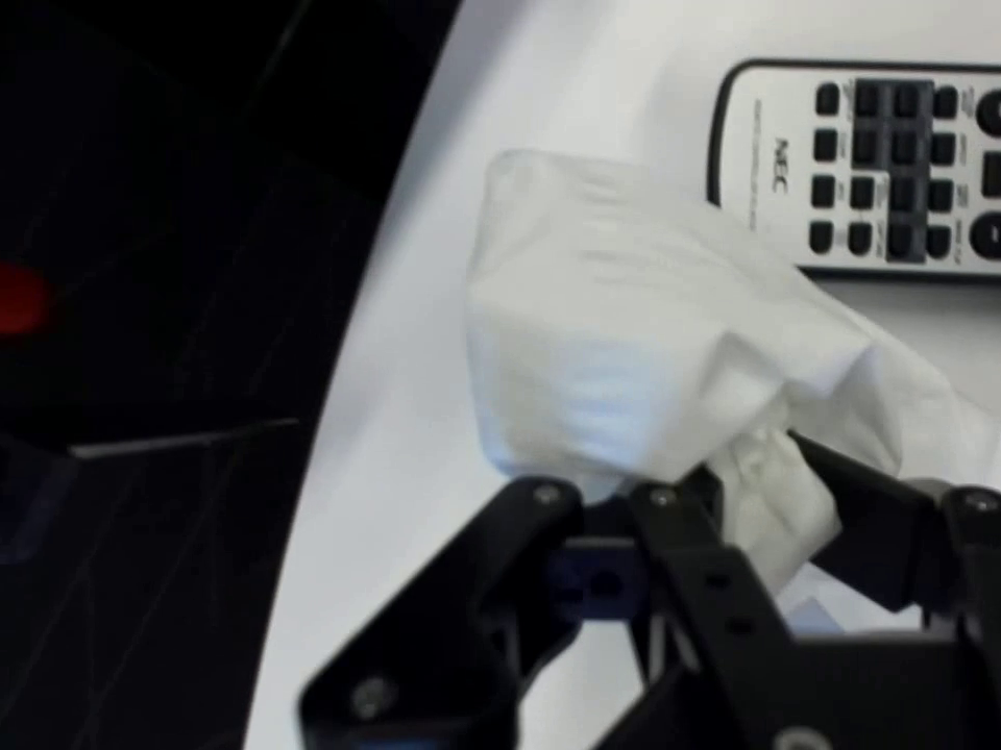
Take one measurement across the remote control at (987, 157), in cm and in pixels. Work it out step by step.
True size ≈ 5.0 cm
Edge pixels: (984, 275), (991, 67)
Size in the image = √((991 − 984)² + (275 − 67)²) = 208 px
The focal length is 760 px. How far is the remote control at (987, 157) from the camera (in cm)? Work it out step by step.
Distance from the camera = focal length × true size / size in the image = 760 × 5.0 / 208 = 18.3 cm
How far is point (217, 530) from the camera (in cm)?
95.4
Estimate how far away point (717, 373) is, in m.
0.14
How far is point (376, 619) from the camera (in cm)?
9.5
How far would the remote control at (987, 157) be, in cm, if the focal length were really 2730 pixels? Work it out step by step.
Distance from the camera = focal length × true size / size in the image = 2730 × 5.0 / 208 = 65.6 cm
